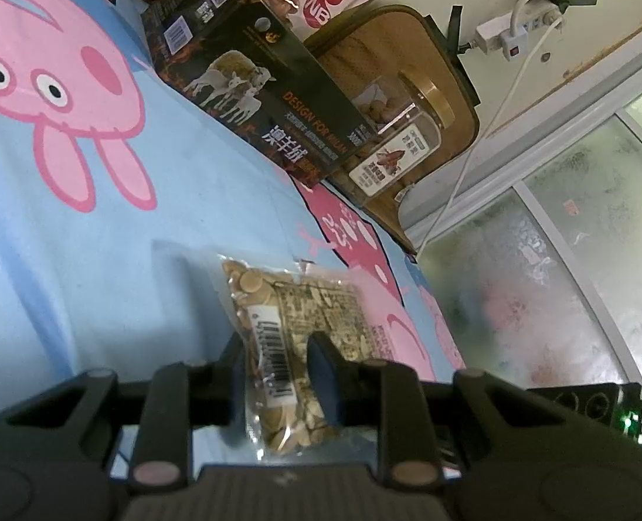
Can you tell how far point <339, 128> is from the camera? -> 35.7 centimetres
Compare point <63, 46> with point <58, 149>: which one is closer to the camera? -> point <58, 149>
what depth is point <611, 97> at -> 67.6 centimetres
